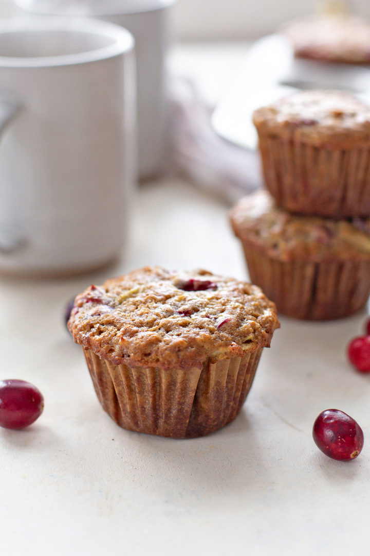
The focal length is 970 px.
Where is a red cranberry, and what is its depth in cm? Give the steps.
Pixel: (337, 435)
Opposite edges: (318, 415), (357, 454)
Span in pixels = √((357 − 318)² + (454 − 415)²) = 55 px
Physical span ≈ 2.0 cm
Depth = focal length × physical span ÷ span in pixels = 970 × 2.0 ÷ 55 = 35.3 cm
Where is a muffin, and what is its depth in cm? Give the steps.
Pixel: (173, 347)
Opposite edges: (75, 340), (267, 345)
Span in pixels = √((267 − 75)² + (345 − 340)²) = 192 px
Physical span ≈ 6.9 cm
Depth = focal length × physical span ÷ span in pixels = 970 × 6.9 ÷ 192 = 34.9 cm
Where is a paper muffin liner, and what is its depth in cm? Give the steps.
Pixel: (173, 394)
Opposite edges: (98, 396), (248, 391)
Span in pixels = √((248 − 98)² + (396 − 391)²) = 150 px
Physical span ≈ 5.4 cm
Depth = focal length × physical span ÷ span in pixels = 970 × 5.4 ÷ 150 = 34.9 cm
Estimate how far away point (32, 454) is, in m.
0.35
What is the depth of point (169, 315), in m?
0.35
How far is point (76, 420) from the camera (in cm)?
36.4
